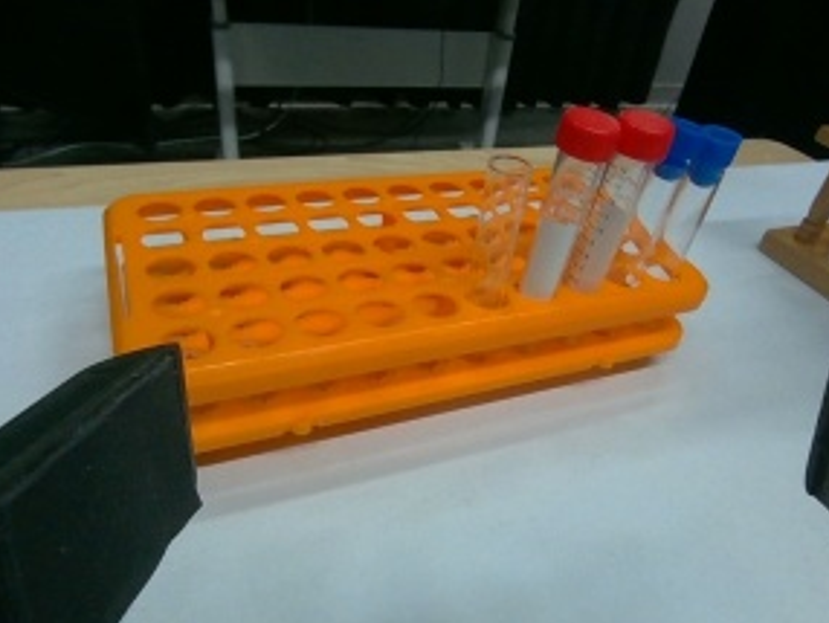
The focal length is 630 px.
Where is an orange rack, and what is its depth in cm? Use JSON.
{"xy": [302, 279], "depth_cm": 24.6}
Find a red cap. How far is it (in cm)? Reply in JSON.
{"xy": [586, 134], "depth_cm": 20.7}
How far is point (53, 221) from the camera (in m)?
0.34
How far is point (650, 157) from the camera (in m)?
0.22
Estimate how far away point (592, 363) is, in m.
0.28
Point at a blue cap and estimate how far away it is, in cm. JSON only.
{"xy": [720, 137], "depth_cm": 24.7}
